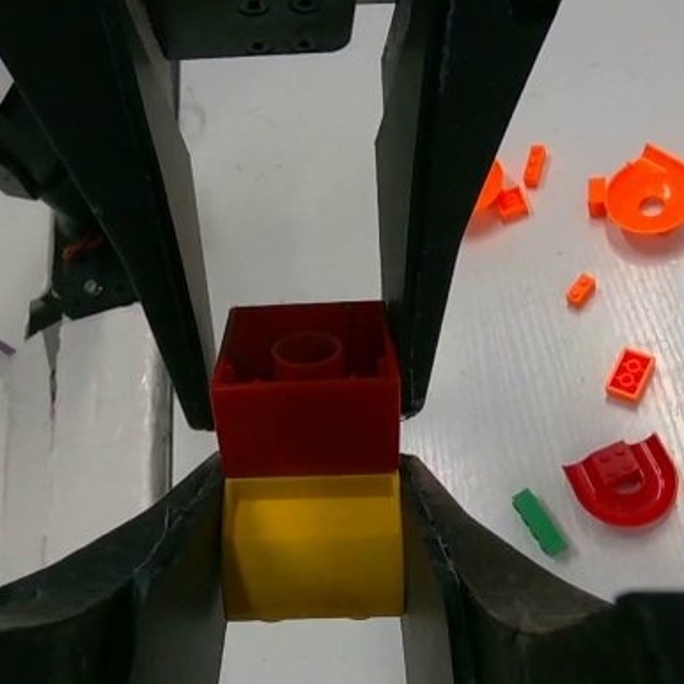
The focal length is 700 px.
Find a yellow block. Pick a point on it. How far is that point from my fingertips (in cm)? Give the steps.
Where the fingertips would meet: pixel (316, 469), depth ≈ 14.9 cm
Yellow block: pixel (310, 544), depth ≈ 11.9 cm
Forward = object depth − fingertip depth = 11.9 − 14.9 = -3.0 cm
Right of the fingertips ≈ 0.0 cm
Down from the fingertips ≈ 0.9 cm
Distance = √(forward² + right² + down²) = √((-3.0)² + 0.0² + 0.9²) = 3.1 cm
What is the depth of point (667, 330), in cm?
36.1
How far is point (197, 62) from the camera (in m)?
0.599
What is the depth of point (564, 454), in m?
0.358
